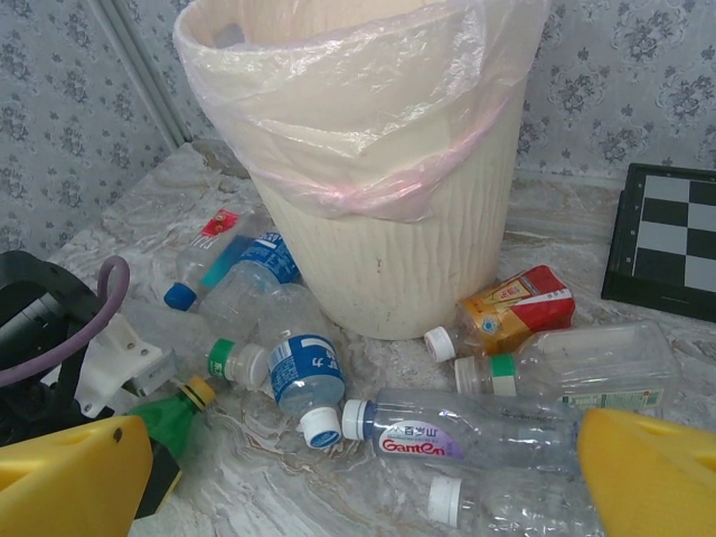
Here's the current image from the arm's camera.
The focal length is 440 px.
After mirroring the image horizontally, which of the two has the smaller x coordinate, the green bottle located at (168, 418) or the blue-labelled bottle located at (307, 379)?
The blue-labelled bottle
With pixel x growing to the right, is the x of the green bottle located at (168, 418) minus the x of the blue-labelled bottle located at (307, 379) negative or positive?
Negative
